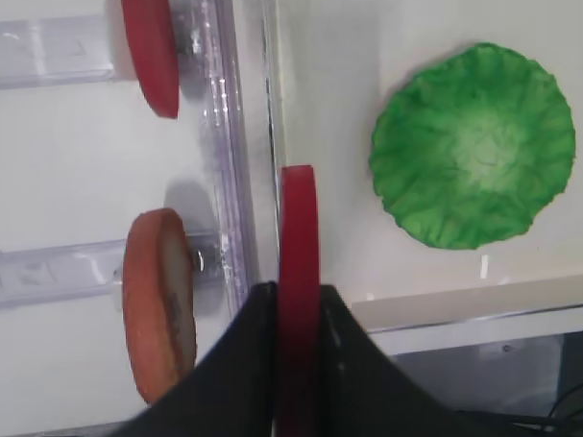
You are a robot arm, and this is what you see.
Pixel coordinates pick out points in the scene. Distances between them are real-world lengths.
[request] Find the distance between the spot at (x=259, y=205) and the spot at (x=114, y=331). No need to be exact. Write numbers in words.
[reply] one hundred twenty-two millimetres
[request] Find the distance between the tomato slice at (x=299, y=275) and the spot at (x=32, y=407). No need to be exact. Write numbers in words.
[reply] two hundred ninety-four millimetres
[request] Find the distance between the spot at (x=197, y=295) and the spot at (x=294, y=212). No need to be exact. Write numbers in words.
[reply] two hundred fifteen millimetres
